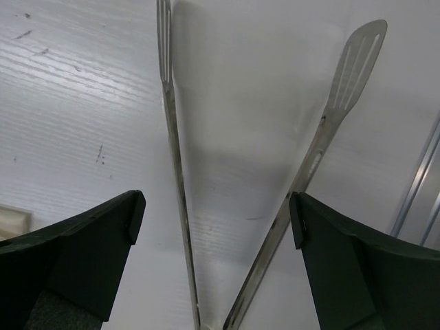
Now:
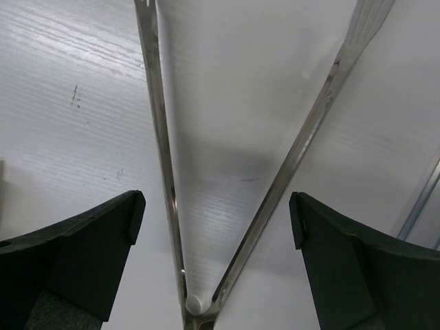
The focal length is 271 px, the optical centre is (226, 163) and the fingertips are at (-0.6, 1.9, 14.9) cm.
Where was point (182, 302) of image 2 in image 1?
[196, 329]
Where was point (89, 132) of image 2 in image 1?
[111, 185]
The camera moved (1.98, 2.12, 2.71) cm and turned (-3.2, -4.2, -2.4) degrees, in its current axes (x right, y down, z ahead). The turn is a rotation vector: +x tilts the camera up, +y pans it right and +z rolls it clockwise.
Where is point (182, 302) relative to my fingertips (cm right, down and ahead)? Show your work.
In image 1: (196, 329)
Lens distortion: small
Without the rotation = (196, 329) rotated by (3.2, 4.2, 2.4) degrees = (210, 307)
Shift in x = 210 - 182 = 28 px
Pixels from centre = 210 - 226 = -16 px
Depth = (focal length · move right - pixels from centre · move ahead) / shift = (271 · 1.98 - (-16) · 2.71) / 28 = (536.58 - (-43.36)) / 28 = 579.94 / 28 = 20.7 cm
Right of the camera ≈ -3.4 cm
Down from the camera ≈ 10.8 cm
From the fingertips = (right, down, depth) - fingertips = (-3.4, 10.8, 20.7) - (-0.6, 1.9, 14.9) = (-2.8, 8.9, 5.8) cm
Would the fingertips close on that exact spot? no
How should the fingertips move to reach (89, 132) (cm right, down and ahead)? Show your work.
In image 1: (111, 185)
Lens distortion: small
Without the rotation = (111, 185) rotated by (3.2, 4.2, 2.4) degrees = (134, 165)
Shift in x = 134 - 89 = 45 px
Pixels from centre = 134 - 226 = -92 px
Depth = (focal length · move right - pixels from centre · move ahead) / shift = (271 · 1.98 - (-92) · 2.71) / 45 = (536.58 - (-249.32)) / 45 = 785.9 / 45 = 17.5 cm
Right of the camera = (x - centre x) · depth / focal length = (89 - 226) · 17.5 / 271 = -8.8 cm
Down from the camera = (y - centre y) · depth / focal length = (132 - 163) · 17.5 / 271 = -2.0 cm
From the fingertips = (right, down, depth) - fingertips = (-8.8, -2.0, 17.5) - (-0.6, 1.9, 14.9) = (-8.2, -3.9, 2.6) cm
Would the fingertips close on that exact spot? no
